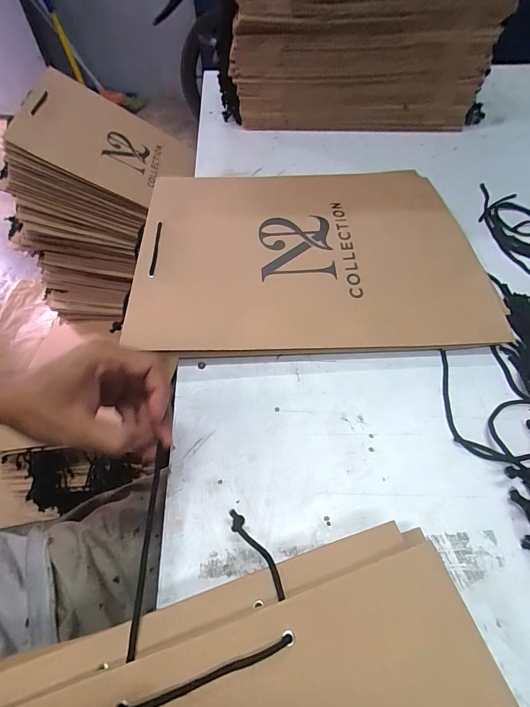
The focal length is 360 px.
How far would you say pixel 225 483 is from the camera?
0.33 meters

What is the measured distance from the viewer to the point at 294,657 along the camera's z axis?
0.724ft

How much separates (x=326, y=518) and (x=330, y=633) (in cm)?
9.5

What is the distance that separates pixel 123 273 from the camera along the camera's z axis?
950mm

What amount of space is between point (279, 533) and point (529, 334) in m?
0.36

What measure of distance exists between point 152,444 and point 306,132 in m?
0.70

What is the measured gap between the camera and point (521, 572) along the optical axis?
29.1 cm

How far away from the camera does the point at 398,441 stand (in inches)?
13.98

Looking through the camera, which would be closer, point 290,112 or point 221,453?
point 221,453

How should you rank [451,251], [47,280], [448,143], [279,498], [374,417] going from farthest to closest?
[47,280], [448,143], [451,251], [374,417], [279,498]

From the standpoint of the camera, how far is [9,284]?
144.7 cm

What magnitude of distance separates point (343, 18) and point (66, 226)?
0.69 meters

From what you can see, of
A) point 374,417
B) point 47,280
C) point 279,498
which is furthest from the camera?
point 47,280

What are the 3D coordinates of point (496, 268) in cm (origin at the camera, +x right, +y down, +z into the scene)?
(32.2, -11.8, 49.3)

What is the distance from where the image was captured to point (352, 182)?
59.6cm

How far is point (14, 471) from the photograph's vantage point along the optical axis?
0.84m

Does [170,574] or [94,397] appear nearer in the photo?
[94,397]

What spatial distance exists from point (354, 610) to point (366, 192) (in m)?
0.55

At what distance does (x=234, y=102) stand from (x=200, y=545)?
77.4 centimetres

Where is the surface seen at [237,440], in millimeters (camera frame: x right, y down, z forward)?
(-27, 86, 353)

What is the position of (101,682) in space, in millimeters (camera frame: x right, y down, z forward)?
(-98, 198, 214)

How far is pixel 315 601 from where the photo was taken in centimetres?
23.2

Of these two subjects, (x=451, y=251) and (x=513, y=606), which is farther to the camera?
(x=451, y=251)
